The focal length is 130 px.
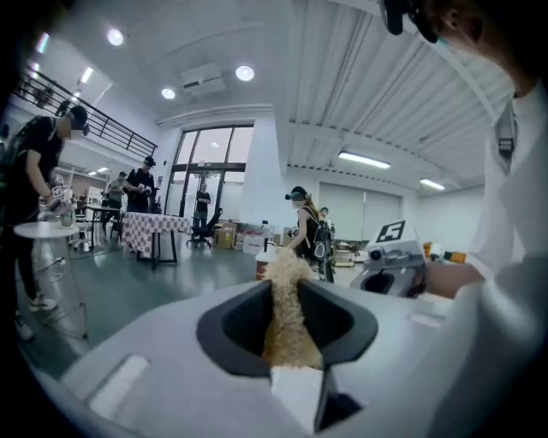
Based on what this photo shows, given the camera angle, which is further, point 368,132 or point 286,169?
point 286,169

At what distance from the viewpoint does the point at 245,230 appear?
3.577 metres

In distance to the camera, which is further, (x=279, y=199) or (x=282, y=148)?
(x=279, y=199)

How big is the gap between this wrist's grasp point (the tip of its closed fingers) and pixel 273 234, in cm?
350.0

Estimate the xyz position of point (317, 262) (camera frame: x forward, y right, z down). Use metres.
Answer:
(1.344, 0.406, 0.505)

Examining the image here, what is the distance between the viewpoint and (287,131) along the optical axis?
1.944 meters

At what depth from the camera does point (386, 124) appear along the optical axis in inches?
58.95

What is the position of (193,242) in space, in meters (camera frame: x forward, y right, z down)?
(3.125, -2.398, 0.724)

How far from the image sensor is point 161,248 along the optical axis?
2039 millimetres

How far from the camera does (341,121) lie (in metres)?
1.738

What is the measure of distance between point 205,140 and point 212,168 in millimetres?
1405

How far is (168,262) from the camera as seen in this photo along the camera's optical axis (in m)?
1.598

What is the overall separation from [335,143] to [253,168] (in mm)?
2529

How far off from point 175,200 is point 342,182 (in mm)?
6106

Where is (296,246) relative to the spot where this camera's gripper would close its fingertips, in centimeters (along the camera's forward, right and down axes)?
(136.8, 18.5, 30.4)

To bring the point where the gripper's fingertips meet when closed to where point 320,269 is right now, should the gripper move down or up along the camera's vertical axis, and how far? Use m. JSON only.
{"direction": "down", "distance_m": 0.522}

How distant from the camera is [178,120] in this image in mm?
3797

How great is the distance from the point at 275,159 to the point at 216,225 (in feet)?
9.069

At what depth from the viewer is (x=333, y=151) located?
2749 millimetres

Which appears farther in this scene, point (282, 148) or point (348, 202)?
point (348, 202)

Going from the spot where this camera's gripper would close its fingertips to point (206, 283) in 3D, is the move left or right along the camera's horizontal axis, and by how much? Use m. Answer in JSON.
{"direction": "left", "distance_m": 0.931}

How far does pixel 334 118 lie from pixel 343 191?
109.72 inches

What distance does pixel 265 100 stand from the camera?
347.7 centimetres

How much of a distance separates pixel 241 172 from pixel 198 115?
3132mm

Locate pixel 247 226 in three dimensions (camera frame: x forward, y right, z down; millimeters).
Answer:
(3650, -958, 288)
